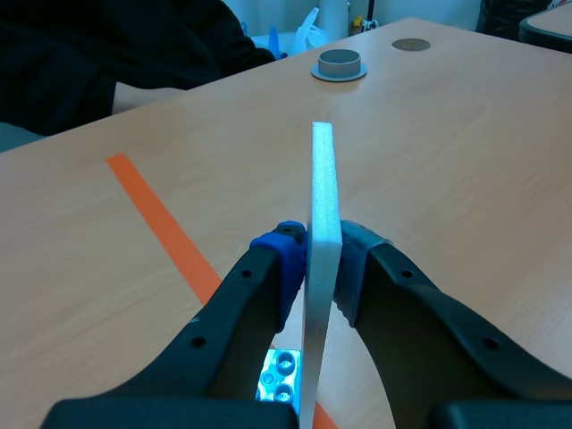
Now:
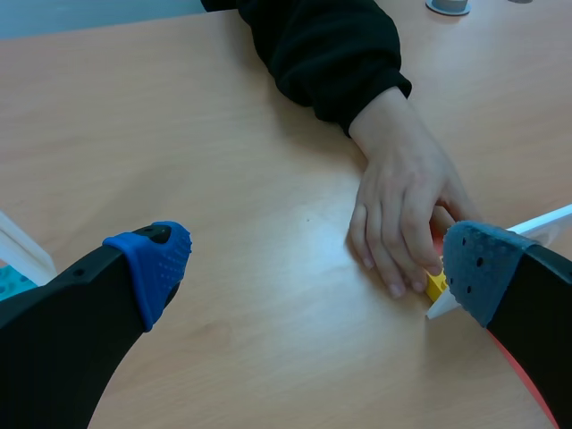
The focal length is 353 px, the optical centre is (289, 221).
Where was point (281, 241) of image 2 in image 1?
out of view
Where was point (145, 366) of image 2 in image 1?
out of view
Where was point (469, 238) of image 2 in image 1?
on the gripper
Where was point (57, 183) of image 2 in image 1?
out of view
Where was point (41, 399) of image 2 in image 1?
on the gripper
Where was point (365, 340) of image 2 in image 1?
out of view
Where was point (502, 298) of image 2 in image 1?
on the gripper
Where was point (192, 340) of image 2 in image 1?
out of view
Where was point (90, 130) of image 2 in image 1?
out of view
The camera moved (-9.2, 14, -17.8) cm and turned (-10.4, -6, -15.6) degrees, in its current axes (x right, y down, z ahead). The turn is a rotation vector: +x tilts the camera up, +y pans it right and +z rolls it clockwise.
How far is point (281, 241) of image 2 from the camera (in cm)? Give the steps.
Same point in image 1: out of view, so can't triangulate
Depth by eye ≈ 31.2 cm
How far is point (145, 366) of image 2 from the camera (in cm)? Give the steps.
Same point in image 1: out of view, so can't triangulate
Depth by eye ≈ 25.0 cm
